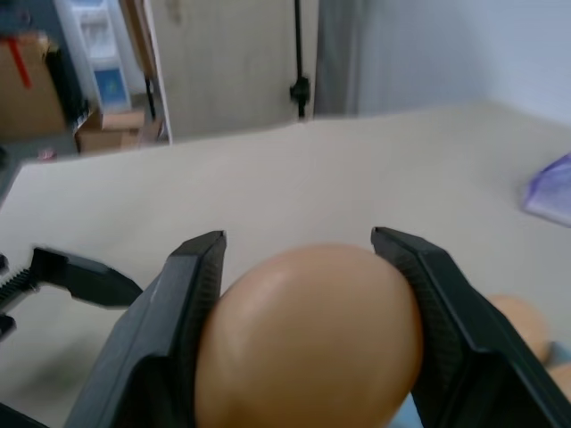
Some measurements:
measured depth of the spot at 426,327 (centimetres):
6.8
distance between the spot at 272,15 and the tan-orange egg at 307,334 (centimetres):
90.1
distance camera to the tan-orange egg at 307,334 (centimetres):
6.0
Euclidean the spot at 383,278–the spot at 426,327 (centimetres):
1.3
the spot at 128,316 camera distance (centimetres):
6.3
